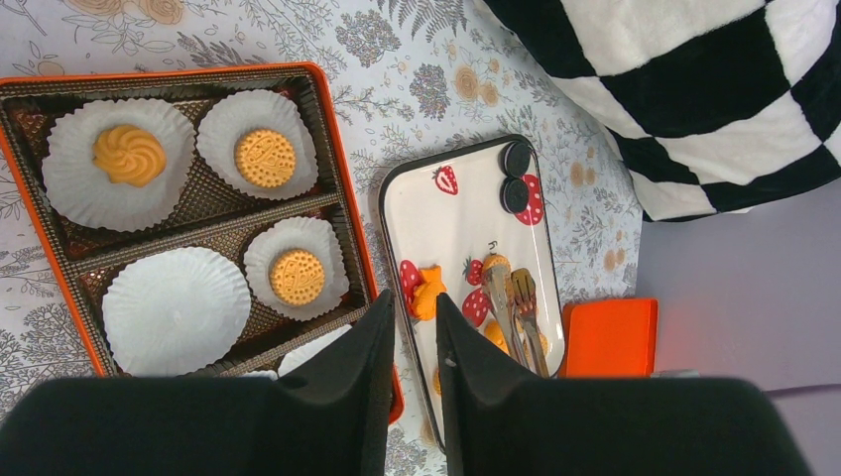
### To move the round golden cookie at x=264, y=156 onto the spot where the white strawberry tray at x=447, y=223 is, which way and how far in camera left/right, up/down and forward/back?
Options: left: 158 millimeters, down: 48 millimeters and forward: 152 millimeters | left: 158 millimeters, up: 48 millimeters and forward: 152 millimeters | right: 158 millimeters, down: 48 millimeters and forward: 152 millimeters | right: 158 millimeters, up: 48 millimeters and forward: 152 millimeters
right: 158 millimeters, down: 48 millimeters and forward: 152 millimeters

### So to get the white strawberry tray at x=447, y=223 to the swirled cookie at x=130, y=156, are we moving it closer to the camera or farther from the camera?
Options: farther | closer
closer

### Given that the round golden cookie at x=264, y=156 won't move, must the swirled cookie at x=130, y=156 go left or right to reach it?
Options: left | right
right

